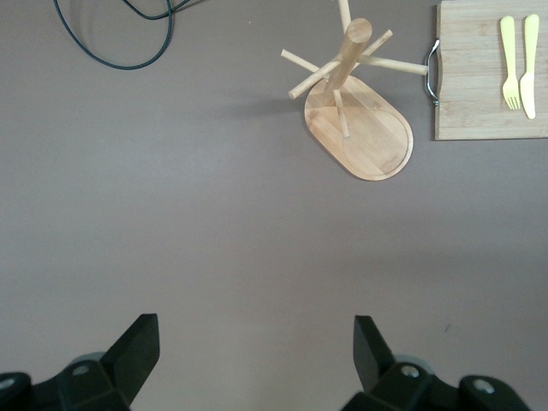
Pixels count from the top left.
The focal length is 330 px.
How far off is point (88, 258) from whoever took this picture (inches)? Roughly is fine.

~26 inches

Need depth of point (419, 47) from the camera. [inches] Roughly is fine.

~23 inches

Do you think point (55, 268) or point (513, 15) is closer to the camera?

point (513, 15)

Is distance camera to point (514, 143) smaller than 10 inches?

nope

Find the depth of point (359, 164). [inches] Roughly is fine.

~24 inches

Let me know the depth of point (100, 107). [inches] Roughly is fine.

~25 inches

